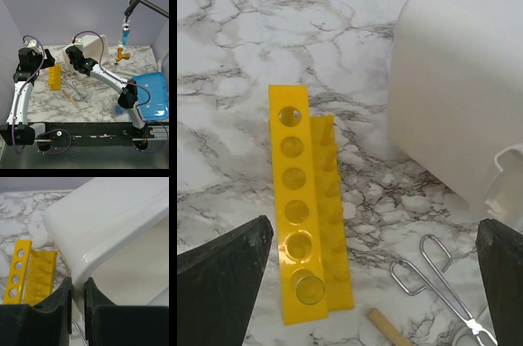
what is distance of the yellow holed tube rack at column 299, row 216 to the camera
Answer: It's 0.335 metres away.
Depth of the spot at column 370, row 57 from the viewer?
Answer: The camera is 0.503 metres from the spot at column 370, row 57.
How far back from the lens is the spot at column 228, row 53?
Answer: It's 0.468 metres away.
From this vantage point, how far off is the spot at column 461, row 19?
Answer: Looks like 0.271 metres.
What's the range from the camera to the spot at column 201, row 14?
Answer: Depth: 0.477 metres.
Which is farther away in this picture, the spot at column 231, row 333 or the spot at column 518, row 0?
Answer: The spot at column 518, row 0 is further away.
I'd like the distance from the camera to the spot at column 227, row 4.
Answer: I'd say 0.488 metres.
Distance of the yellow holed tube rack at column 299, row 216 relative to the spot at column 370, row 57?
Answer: approx 0.274 metres
